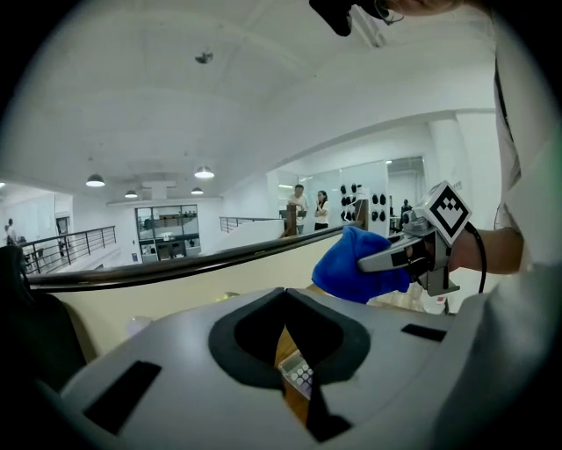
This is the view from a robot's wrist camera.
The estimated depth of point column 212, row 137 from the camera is 10.2 feet.
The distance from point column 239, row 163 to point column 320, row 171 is 8.6 feet.
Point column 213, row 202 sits 20.8 feet from the camera.
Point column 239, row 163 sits 12.8 feet from the camera.
